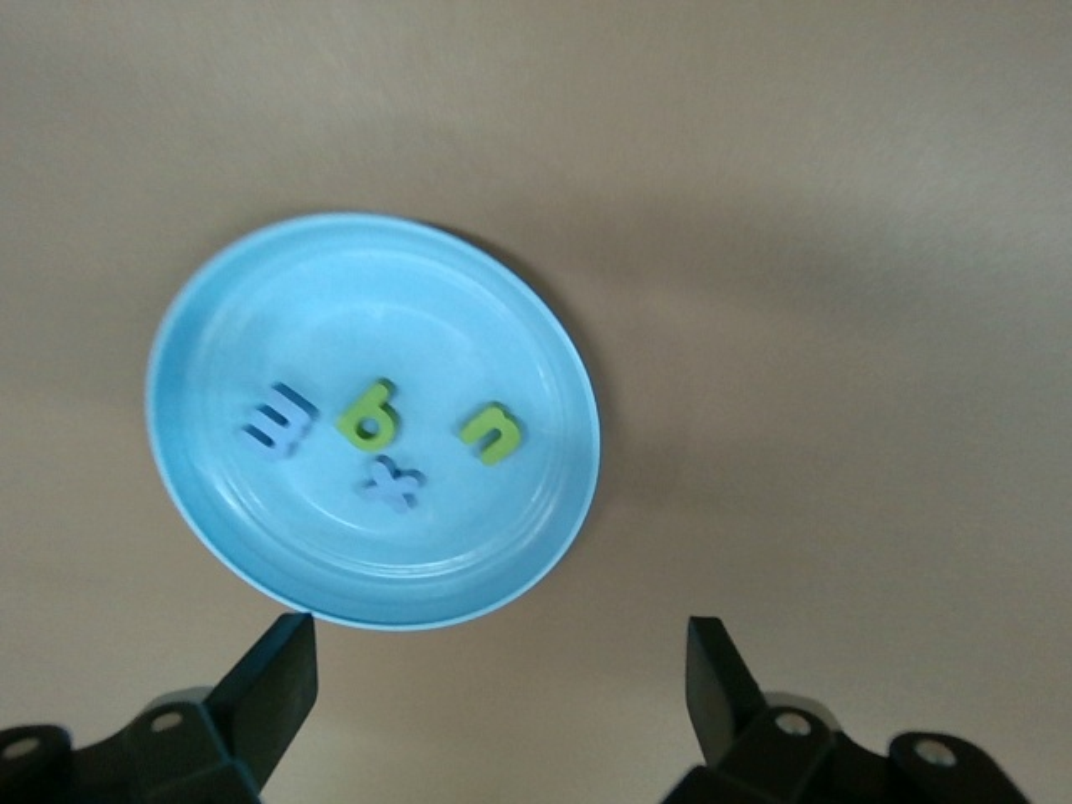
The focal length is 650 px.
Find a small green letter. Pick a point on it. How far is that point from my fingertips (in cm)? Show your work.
Where the fingertips would meet: pixel (500, 654), depth ≈ 16.4 cm
Small green letter: pixel (371, 419), depth ≈ 30.1 cm
Ahead = object depth − fingertip depth = 30.1 − 16.4 = 13.7 cm
Right of the fingertips ≈ -6.9 cm
Down from the fingertips ≈ -5.7 cm
Straight-line distance = √(ahead² + right² + down²) = √(13.7² + (-6.9)² + (-5.7)²) = 16.4 cm
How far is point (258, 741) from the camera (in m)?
0.122
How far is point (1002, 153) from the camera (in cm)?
26.0
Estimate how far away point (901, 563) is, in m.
0.332
